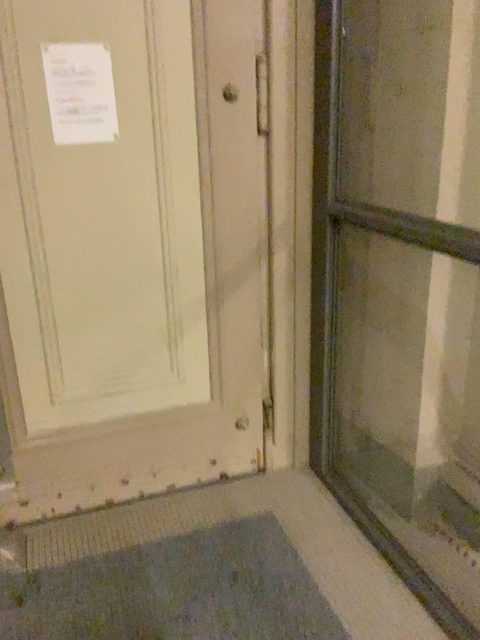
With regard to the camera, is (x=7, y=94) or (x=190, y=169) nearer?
(x=7, y=94)

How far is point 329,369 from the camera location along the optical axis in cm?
261

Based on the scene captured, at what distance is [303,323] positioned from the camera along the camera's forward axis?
8.08 feet

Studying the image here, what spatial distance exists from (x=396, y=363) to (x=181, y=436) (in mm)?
895

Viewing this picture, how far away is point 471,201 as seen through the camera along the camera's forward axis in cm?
202

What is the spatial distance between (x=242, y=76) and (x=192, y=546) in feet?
5.47

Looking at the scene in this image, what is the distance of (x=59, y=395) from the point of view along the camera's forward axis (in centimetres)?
228

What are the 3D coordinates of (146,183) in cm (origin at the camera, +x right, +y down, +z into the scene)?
(-32, -47, 215)

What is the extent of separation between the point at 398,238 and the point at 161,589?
4.41ft

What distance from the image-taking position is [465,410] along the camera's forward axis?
221 centimetres

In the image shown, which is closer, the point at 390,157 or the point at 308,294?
the point at 390,157

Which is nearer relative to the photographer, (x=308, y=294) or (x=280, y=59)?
(x=280, y=59)

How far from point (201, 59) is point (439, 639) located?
1.97 m

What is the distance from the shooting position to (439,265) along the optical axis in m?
2.05

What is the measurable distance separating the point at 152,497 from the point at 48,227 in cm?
114

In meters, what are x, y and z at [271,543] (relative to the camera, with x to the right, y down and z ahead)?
(0.11, 0.80, 2.20)

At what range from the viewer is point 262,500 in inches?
97.2

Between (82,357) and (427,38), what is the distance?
158 centimetres

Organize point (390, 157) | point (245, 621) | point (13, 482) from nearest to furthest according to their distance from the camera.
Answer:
point (245, 621), point (390, 157), point (13, 482)

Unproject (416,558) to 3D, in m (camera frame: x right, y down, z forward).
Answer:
(0.63, 0.85, 2.17)

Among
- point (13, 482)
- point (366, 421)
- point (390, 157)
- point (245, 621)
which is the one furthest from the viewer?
point (366, 421)

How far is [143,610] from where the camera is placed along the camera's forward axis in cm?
192

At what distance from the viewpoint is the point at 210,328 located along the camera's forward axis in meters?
2.38
